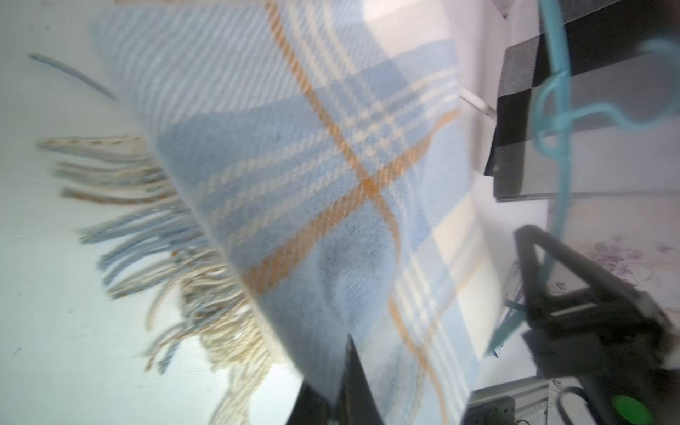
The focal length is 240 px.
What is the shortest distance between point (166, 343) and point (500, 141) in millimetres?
456

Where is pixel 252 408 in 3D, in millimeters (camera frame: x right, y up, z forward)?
(-78, -175, 224)

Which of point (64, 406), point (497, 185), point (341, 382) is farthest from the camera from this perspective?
point (497, 185)

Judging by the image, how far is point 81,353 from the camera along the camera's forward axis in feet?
0.536

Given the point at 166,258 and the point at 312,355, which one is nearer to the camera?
the point at 312,355

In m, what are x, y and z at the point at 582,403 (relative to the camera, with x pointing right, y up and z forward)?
(0.182, -0.134, 0.176)

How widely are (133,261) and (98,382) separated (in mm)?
80

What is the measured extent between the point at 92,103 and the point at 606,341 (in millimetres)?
376

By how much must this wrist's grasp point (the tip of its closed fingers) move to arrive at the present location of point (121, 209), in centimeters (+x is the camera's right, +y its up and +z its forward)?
(-15.8, 5.1, 7.9)

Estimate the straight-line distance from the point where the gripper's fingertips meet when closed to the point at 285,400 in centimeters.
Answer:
20.2

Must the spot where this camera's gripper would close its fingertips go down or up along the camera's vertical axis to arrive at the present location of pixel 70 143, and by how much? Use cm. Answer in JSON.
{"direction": "up", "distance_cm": 9.2}

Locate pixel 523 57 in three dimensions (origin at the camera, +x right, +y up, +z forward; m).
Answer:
(0.275, 0.208, 0.346)

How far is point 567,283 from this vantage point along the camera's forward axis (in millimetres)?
189

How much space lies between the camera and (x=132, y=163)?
17.8 cm

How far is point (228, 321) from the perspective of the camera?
0.213 m

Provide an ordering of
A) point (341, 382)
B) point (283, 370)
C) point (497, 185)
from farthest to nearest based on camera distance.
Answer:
point (497, 185) > point (283, 370) > point (341, 382)

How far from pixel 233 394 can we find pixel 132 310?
0.362 ft

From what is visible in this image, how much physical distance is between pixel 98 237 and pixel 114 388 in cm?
10.3

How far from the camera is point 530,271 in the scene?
0.212 meters

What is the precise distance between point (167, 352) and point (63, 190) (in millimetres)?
132

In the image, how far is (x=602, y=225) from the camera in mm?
611

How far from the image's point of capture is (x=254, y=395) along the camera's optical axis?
0.224 metres

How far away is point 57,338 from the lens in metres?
0.158

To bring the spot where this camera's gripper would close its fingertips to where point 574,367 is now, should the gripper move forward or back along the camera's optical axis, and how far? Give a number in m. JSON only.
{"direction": "forward", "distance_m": 0.063}

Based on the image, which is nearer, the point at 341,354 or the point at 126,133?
the point at 341,354

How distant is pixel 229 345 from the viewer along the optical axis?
0.697ft

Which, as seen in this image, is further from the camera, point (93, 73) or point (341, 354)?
point (93, 73)
